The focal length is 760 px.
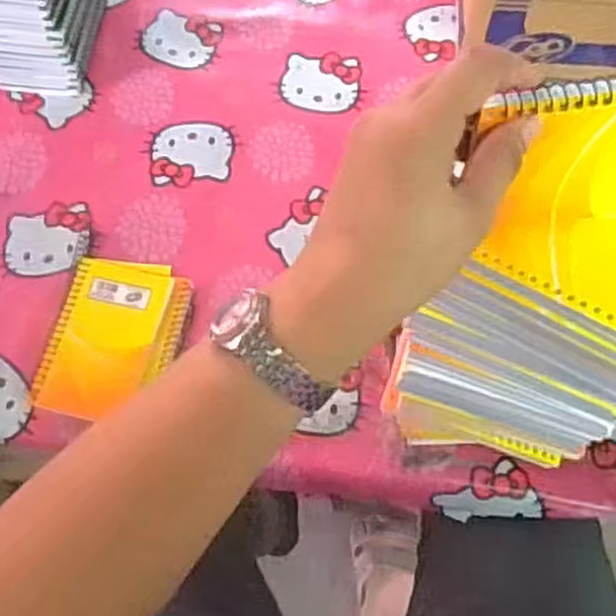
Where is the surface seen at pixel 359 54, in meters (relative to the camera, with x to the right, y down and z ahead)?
(0.051, -0.257, 0.753)

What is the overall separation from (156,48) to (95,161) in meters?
0.144

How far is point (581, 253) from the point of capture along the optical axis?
15.02 inches

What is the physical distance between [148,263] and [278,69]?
9.91 inches

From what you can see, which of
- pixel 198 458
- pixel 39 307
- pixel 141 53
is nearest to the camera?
pixel 198 458

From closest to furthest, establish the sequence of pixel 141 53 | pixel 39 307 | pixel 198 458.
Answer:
1. pixel 198 458
2. pixel 39 307
3. pixel 141 53

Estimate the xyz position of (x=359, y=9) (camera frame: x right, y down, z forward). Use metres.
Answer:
(0.053, -0.315, 0.781)

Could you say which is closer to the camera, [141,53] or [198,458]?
[198,458]

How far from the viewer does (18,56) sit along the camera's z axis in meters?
0.696

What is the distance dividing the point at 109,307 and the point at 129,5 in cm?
36.0

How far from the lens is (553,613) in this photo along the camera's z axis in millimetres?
606

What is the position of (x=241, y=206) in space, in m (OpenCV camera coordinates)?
(-0.062, -0.095, 0.688)

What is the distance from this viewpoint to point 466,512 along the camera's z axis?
0.617 m

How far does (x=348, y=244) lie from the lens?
0.308m

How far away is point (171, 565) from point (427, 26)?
24.22 inches

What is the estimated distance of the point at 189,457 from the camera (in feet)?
1.077

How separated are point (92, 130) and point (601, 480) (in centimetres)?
54.0

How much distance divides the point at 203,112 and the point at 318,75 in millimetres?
122

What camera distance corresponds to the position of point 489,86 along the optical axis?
0.984 ft

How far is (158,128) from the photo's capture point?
0.719m

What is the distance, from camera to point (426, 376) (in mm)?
514
